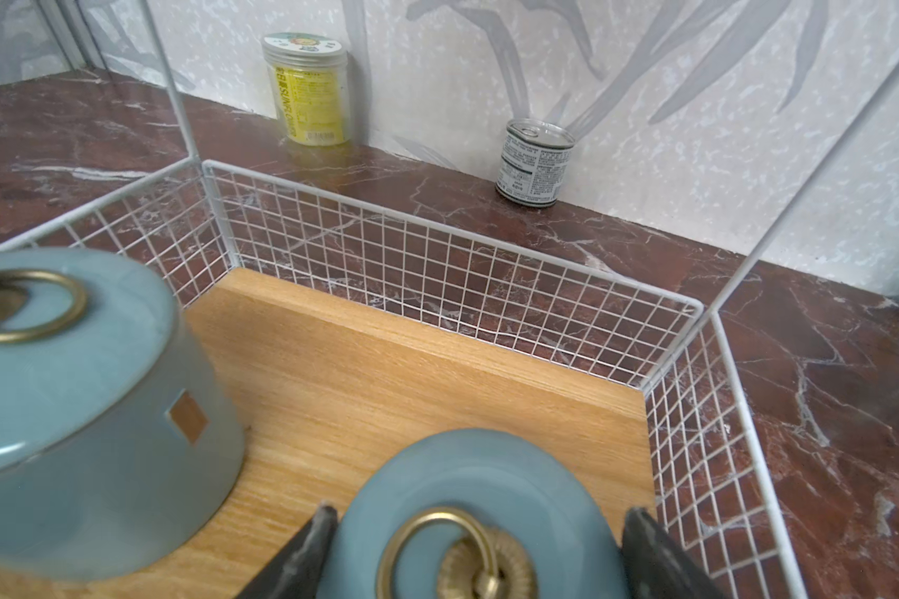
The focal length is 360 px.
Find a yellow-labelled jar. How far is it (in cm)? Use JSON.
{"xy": [308, 91], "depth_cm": 37.5}
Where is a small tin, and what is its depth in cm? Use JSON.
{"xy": [536, 164], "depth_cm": 36.6}
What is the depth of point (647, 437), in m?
0.21
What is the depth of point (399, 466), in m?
0.10
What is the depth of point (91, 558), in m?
0.12
